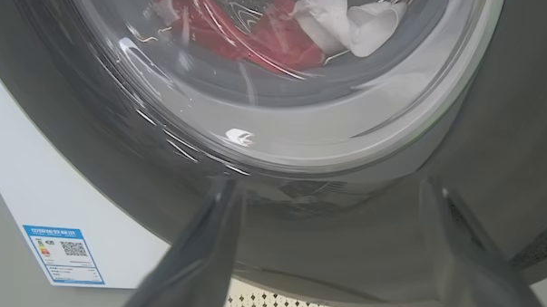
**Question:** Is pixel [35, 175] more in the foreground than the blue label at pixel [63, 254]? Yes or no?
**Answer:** Yes.

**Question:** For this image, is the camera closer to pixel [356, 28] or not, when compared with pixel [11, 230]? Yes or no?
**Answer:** Yes.

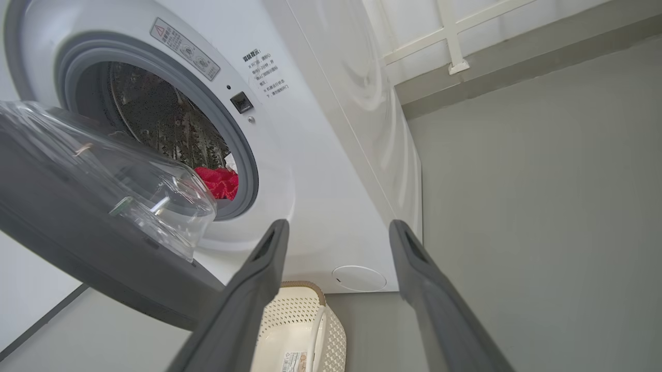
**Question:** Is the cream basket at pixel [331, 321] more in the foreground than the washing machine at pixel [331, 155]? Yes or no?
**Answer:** No.

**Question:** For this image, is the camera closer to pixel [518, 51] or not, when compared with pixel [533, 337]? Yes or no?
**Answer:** No.

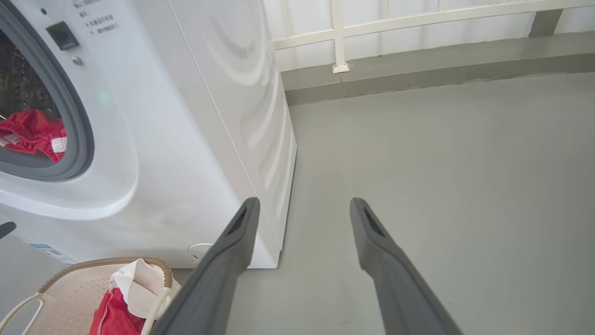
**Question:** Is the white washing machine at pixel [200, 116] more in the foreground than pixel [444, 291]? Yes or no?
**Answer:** Yes.

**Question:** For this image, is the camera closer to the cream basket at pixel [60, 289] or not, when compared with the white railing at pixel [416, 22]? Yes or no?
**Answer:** Yes.

